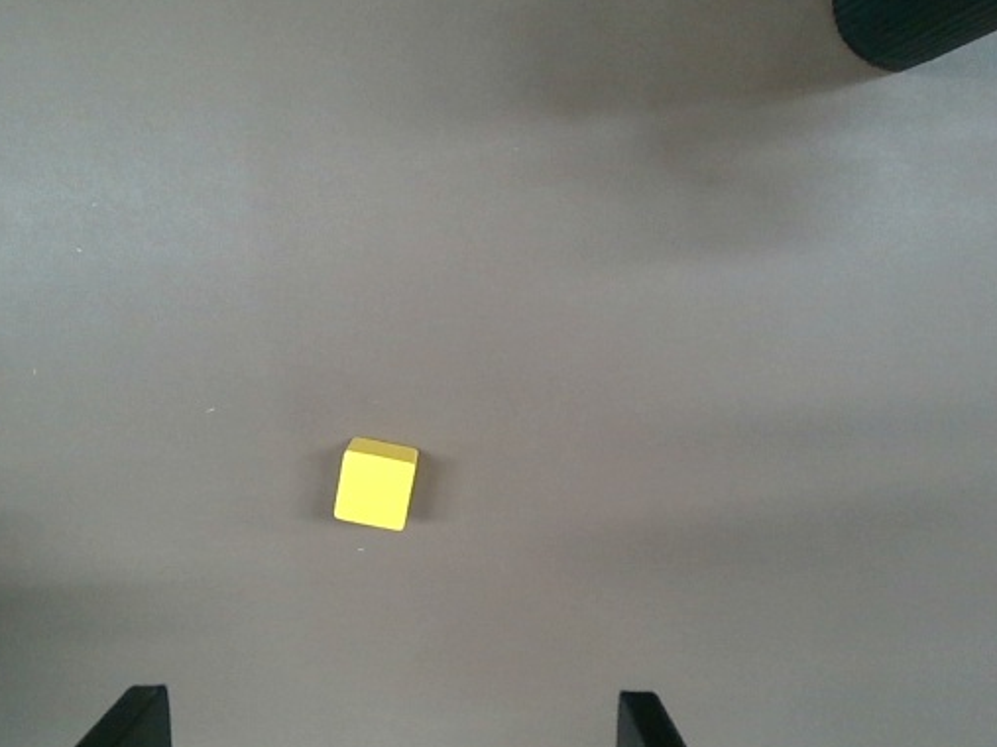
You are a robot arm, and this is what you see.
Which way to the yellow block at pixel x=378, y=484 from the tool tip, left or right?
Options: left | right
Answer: left
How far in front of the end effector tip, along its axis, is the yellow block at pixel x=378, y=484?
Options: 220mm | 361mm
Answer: 361mm
